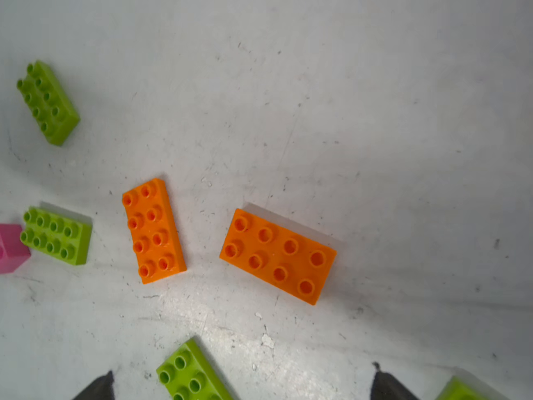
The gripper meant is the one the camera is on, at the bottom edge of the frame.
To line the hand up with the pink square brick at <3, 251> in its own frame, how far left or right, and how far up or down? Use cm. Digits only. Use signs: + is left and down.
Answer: (20.6, 2.8)
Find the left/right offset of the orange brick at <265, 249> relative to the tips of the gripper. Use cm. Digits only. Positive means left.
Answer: -1.0
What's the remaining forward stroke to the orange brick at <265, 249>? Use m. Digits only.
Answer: 0.081
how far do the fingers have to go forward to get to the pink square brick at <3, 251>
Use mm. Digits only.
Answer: 137
